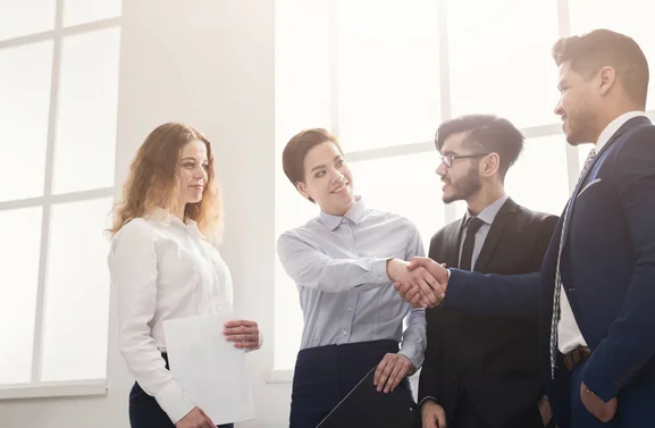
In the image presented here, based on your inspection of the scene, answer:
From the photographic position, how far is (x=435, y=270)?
2.09 meters

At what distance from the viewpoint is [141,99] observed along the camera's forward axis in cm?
337

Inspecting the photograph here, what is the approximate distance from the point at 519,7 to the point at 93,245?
2.11 m

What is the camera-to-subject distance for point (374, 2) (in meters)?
3.32

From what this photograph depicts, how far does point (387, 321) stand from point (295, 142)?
662 mm

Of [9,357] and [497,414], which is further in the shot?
[9,357]

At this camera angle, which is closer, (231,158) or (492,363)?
(492,363)

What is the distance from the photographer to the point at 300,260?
2342mm

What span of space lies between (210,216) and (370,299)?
610 millimetres

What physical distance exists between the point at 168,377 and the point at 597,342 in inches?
42.9

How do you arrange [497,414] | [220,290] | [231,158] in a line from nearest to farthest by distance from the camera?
1. [497,414]
2. [220,290]
3. [231,158]

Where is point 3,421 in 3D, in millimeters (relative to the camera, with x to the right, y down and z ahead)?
(-1375, 883, 3357)

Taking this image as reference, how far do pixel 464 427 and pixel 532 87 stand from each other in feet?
4.97

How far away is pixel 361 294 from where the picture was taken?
7.63 feet

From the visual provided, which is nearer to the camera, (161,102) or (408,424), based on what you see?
(408,424)

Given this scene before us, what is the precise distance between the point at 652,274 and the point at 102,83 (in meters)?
2.93

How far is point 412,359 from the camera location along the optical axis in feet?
7.14

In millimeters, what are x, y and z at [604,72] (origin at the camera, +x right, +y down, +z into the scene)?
(617, -316, 1765)

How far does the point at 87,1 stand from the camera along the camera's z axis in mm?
3802

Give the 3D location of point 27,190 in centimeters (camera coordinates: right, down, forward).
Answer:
(-144, -11, 381)

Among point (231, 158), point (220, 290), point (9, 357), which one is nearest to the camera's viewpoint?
point (220, 290)

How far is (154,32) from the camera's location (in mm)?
3425

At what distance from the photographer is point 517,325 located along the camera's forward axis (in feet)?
6.81
